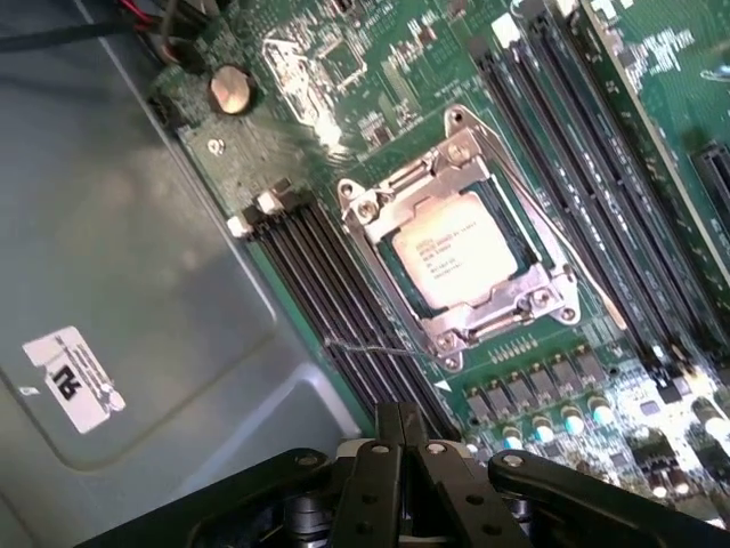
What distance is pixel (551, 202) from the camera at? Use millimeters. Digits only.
179
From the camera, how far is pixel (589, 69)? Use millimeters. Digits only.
160
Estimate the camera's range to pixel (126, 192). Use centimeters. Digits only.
18.4
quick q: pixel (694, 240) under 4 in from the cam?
no
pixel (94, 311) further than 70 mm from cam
yes
